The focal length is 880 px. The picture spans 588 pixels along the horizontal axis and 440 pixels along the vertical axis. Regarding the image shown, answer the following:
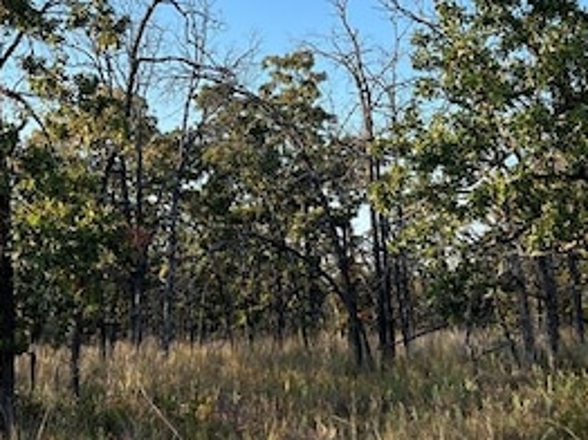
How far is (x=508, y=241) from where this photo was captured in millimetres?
9432

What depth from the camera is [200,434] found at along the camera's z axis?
869 centimetres

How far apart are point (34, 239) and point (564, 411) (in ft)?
19.4

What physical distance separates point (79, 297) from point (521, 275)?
8.14 metres

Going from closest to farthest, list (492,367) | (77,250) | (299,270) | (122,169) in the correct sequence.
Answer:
(77,250)
(492,367)
(122,169)
(299,270)

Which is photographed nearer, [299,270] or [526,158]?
[526,158]

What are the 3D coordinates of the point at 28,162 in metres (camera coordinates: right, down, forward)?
(-2.56, -0.55, 8.25)

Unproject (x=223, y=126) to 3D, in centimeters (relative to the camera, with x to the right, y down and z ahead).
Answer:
(-143, -187, 1745)

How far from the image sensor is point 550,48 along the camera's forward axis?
8368 mm

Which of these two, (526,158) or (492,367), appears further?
(492,367)

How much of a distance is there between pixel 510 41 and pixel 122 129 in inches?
155

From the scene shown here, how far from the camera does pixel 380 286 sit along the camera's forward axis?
14978 mm

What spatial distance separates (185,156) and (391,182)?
9348 millimetres

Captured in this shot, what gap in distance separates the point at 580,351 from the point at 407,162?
6.43m

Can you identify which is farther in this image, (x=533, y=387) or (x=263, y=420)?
(x=533, y=387)

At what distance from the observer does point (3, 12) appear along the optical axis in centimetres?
818

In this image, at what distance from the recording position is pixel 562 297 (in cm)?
3304

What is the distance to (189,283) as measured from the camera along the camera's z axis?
24317 millimetres

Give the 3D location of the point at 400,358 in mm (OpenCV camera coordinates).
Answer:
(1721, 2254, 14906)

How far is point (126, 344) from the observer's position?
15.8m

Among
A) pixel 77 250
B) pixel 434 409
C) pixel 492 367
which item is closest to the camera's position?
pixel 77 250

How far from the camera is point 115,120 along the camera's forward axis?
875 cm

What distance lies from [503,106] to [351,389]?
4.72 meters
